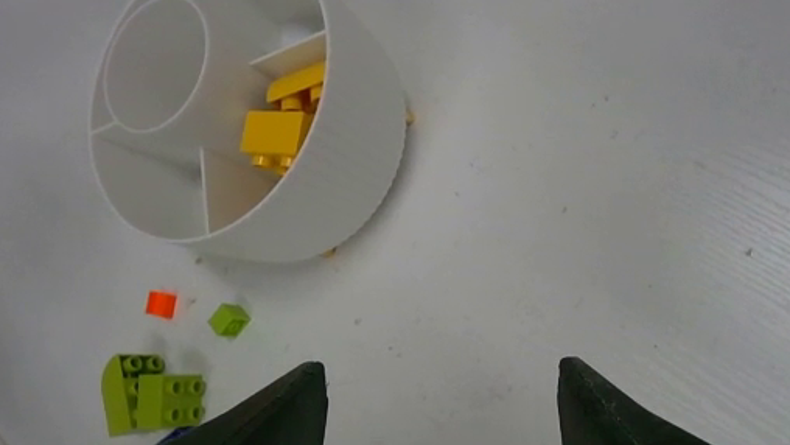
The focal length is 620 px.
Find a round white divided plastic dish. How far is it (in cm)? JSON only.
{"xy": [160, 142], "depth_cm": 27.1}
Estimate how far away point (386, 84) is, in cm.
30.2
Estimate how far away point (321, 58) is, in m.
0.271
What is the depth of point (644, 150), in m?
0.296
